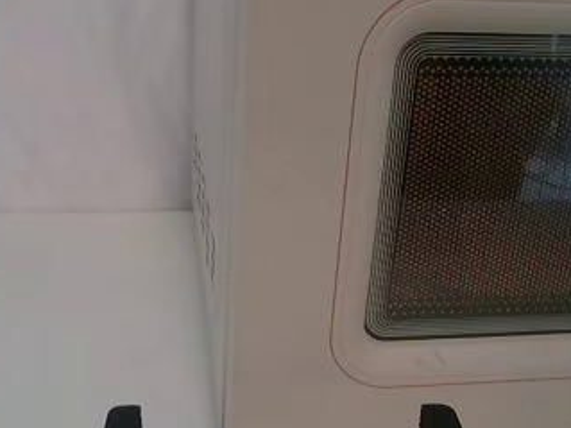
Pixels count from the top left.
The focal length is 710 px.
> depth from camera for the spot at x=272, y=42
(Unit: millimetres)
229
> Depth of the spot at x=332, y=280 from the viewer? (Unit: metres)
0.277
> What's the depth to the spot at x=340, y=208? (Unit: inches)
10.3
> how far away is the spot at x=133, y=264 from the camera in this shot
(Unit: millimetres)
491
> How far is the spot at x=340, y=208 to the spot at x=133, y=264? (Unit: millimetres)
264
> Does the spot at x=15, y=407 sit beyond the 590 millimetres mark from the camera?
no
